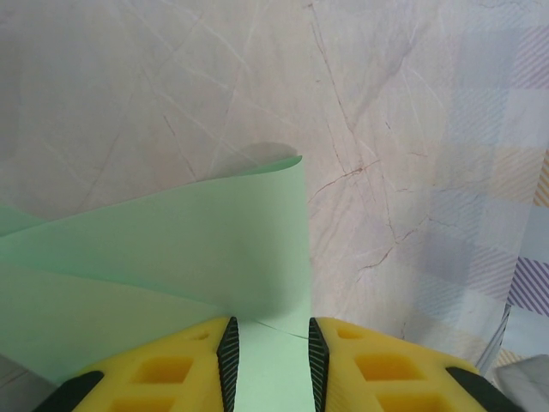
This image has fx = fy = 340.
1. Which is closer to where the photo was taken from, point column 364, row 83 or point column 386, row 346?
Point column 386, row 346.
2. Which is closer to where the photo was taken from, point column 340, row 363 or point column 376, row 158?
Point column 340, row 363.
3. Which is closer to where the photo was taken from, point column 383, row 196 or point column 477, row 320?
Point column 383, row 196.
